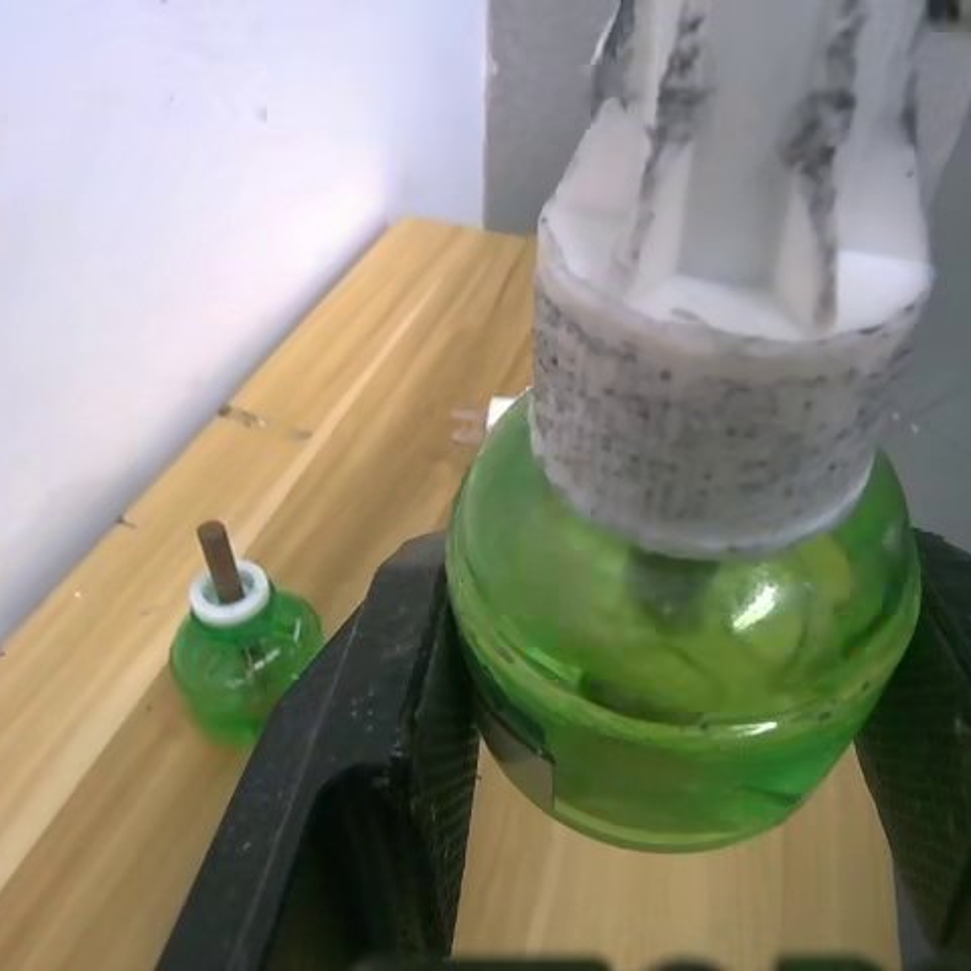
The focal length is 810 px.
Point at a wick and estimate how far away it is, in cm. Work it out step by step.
Pixel: (213, 557)
Edges: (208, 520), (232, 602)
Size in pixels = √((232 - 208)² + (602 - 520)²) = 85 px
True size ≈ 2.6 cm
Depth = focal length × true size / size in pixels = 810 × 2.6 / 85 = 24.8 cm
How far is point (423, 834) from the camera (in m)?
0.061
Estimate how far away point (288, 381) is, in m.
0.390
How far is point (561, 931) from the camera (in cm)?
21.1
